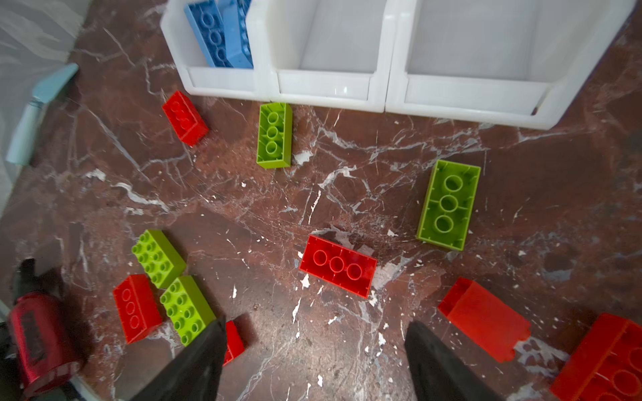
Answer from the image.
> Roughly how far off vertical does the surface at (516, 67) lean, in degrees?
89
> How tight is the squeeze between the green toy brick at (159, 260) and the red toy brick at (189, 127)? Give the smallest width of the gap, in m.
0.107
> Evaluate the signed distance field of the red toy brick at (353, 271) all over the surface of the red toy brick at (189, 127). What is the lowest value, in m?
0.192
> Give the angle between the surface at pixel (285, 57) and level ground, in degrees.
89
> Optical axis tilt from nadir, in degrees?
19
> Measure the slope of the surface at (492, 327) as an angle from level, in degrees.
1
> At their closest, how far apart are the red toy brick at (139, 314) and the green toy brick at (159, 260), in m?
0.014
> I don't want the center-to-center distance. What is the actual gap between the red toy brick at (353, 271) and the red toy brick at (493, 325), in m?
0.051
